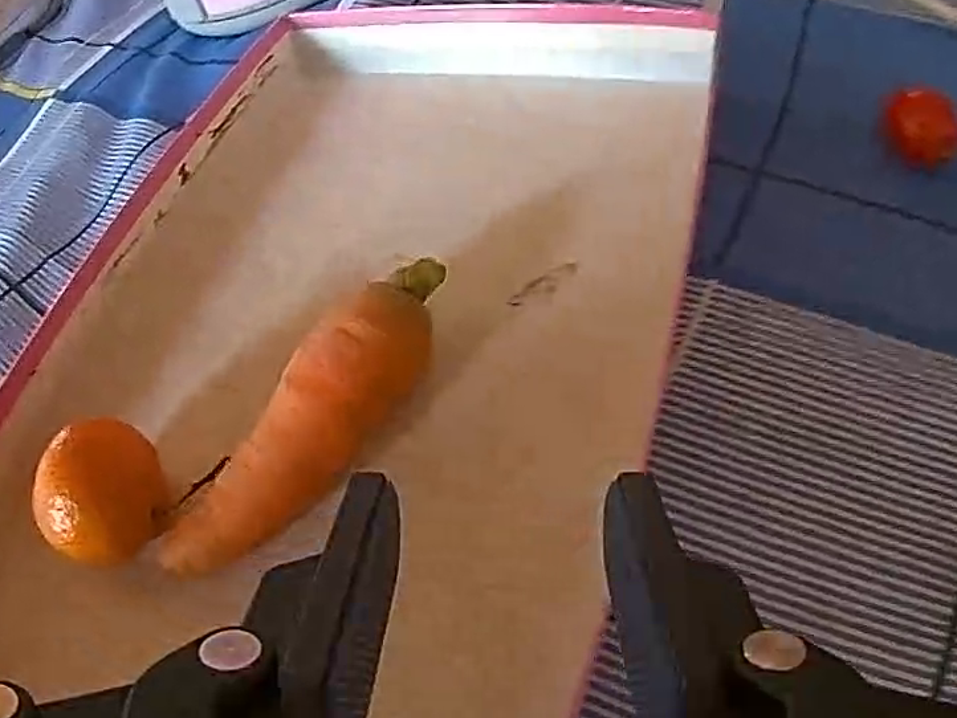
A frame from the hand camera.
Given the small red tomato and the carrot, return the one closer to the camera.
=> the carrot
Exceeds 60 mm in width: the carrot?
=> no
